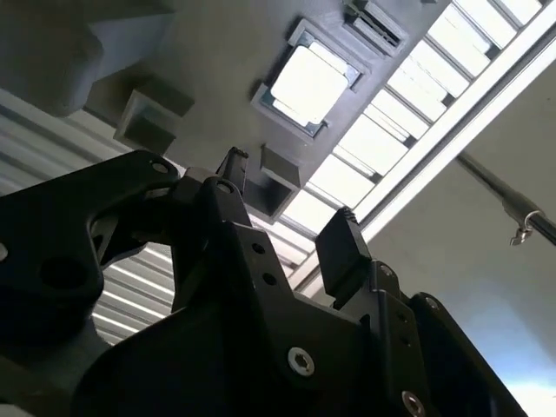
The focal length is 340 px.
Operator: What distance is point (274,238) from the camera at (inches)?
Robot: 12.8 in
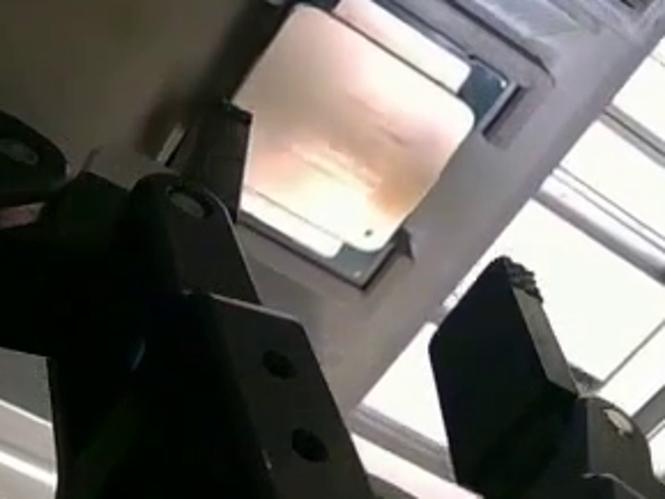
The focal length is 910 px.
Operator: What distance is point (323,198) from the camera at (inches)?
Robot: 7.2 in
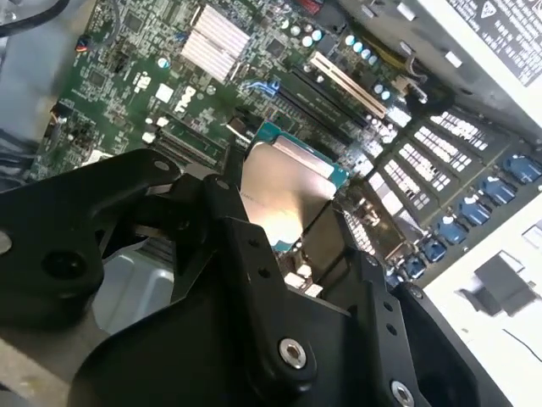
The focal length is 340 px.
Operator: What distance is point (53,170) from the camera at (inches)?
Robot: 13.1 in
